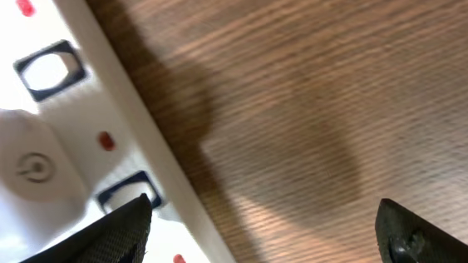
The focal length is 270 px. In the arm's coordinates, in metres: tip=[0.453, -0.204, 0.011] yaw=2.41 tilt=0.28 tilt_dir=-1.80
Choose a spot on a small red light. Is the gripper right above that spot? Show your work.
Small red light: at (27, 8)
Spot straight below the gripper: (269, 185)
Error right in the picture ≈ -0.085 m
Error up in the picture ≈ 0.069 m
Picture right, in the arm's axes = (cos(yaw), sin(yaw)) = (cos(2.41), sin(2.41)) = (-0.744, 0.668)
Picture up, in the arm's axes = (-sin(yaw), cos(yaw)) = (-0.668, -0.744)
Move = error right * picture right + error up * picture up = -0.085 * (-0.744, 0.668) + 0.069 * (-0.668, -0.744) = (0.017, -0.108) m
Goal = tip + move = (0.453, -0.204) + (0.017, -0.108) = (0.470, -0.312) m
Distance to move = sqrt(0.017^2 + (-0.108)^2) = 0.109 m
Lined up (within 0.02 m)? 0.109 >= 0.02, so no
